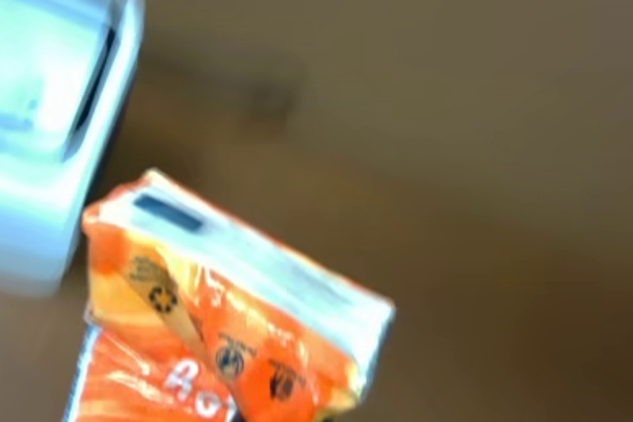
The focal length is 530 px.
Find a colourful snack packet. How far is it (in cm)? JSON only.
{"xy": [283, 326], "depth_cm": 7.6}
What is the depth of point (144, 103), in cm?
30.9
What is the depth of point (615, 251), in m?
0.384
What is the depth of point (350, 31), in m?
0.306
